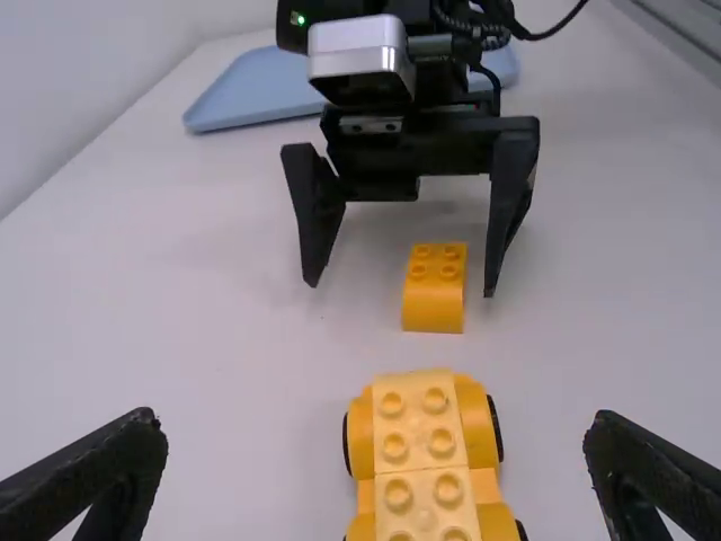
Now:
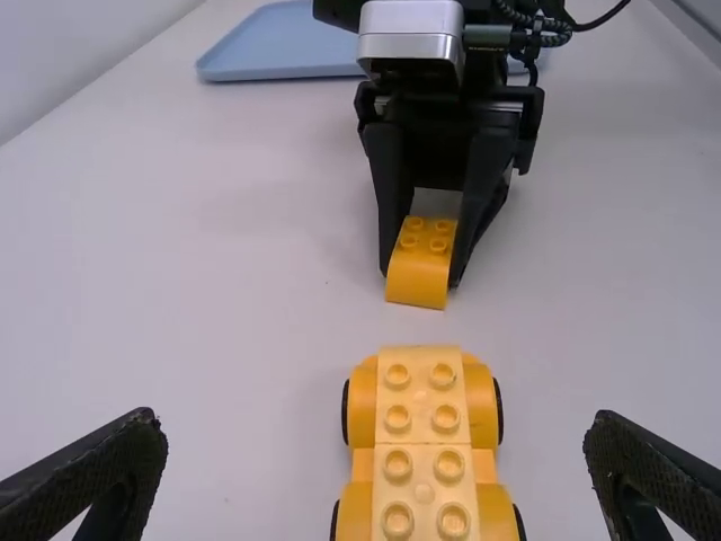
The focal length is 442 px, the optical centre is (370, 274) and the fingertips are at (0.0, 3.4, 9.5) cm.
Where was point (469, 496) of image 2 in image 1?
[469, 518]
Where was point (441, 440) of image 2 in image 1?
[438, 464]
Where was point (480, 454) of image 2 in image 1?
[482, 474]
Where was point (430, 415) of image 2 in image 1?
[426, 441]
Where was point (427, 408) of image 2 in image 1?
[422, 434]
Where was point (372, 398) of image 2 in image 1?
[369, 429]
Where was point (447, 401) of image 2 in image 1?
[442, 425]
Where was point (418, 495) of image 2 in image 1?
[420, 522]
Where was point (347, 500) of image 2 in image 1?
[353, 535]
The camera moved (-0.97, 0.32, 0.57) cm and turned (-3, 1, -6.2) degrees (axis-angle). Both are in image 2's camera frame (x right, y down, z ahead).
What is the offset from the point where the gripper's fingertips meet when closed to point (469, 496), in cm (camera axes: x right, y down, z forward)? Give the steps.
Same point in image 1: (469, 518)
Lens distortion: small
Without the rotation = (469, 518) rotated by (3, -1, 6.2) degrees = (434, 496)
Shift in x = 434 − 469 = -35 px
Pixels from centre = 434 − 370 = 64 px
Depth = (focal length × move right − pixels from centre × move ahead) ÷ shift = (442 × (-0.97) − 64 × 0.57) ÷ (-35) = (-428.74 − 36.48) ÷ (-35) = -465.22 ÷ (-35) = 13.3 cm
Right of the camera = (x − centre x) × depth ÷ focal length = (469 − 370) × 13.3 ÷ 442 = 3.0 cm
Down from the camera = (y − centre y) × depth ÷ focal length = (496 − 274) × 13.3 ÷ 442 = 6.7 cm
Offset = (right, down, depth) − fingertips = (3.0, 6.7, 13.3) − (0.0, 3.4, 9.5) = (3.0, 3.3, 3.8) cm
Is that point where the fingertips would close? no
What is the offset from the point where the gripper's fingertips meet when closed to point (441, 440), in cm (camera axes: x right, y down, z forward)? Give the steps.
Same point in image 1: (438, 464)
Lens distortion: small
Without the rotation = (438, 464) rotated by (3, -1, 6.2) degrees = (410, 442)
Shift in x = 410 − 441 = -31 px
Pixels from centre = 410 − 370 = 40 px
Depth = (focal length × move right − pixels from centre × move ahead) ÷ shift = (442 × (-0.97) − 40 × 0.57) ÷ (-31) = (-428.74 − 22.8) ÷ (-31) = -451.54 ÷ (-31) = 14.6 cm
Right of the camera = (x − centre x) × depth ÷ focal length = (441 − 370) × 14.6 ÷ 442 = 2.3 cm
Down from the camera = (y − centre y) × depth ÷ focal length = (440 − 274) × 14.6 ÷ 442 = 5.5 cm
Offset = (right, down, depth) − fingertips = (2.3, 5.5, 14.6) − (0.0, 3.4, 9.5) = (2.3, 2.1, 5.1) cm
Is that point where the fingertips would close? no
